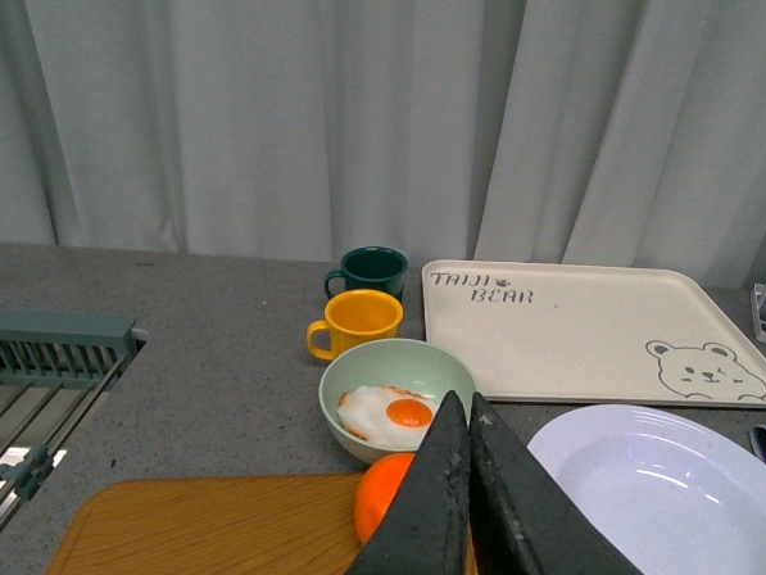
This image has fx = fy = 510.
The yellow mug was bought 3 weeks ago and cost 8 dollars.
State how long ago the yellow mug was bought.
The yellow mug was bought 3 weeks ago.
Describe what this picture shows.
A dark gripper reaches over a grey speckled tabletop with a wooden board, an orange object, a pale green bowl containing a fried egg, two mugs, a cream tray with a bear drawing, a white plate and a green rack, in front of a grey curtain.
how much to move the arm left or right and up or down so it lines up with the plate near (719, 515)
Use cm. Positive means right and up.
23.4, -27.0
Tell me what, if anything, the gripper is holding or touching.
The gripper's jaws look closed with nothing held between them, though they are in front of a round orange object.
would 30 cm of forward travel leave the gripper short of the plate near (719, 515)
No
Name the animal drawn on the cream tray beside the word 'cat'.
The tray doesn't say 'cat'; its lettering reads 'TAIJI BEAR', and the drawing is of a bear.
